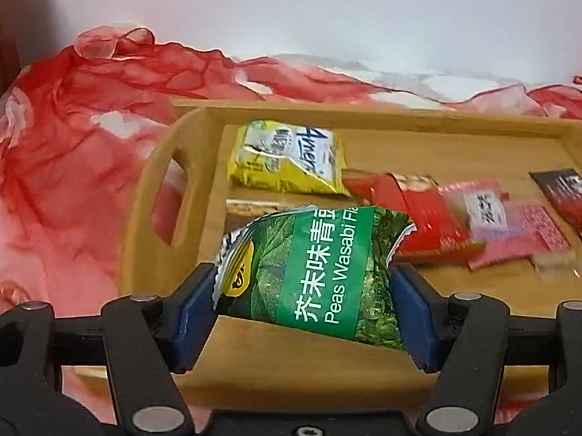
In reality, the yellow packet is 7.5 cm wide.
Between the wooden tray and the yellow packet, the nearer to the camera turns out to be the yellow packet.
The estimated distance from the yellow packet at (276, 155) to the wooden tray at (473, 143) is 17.6 cm.
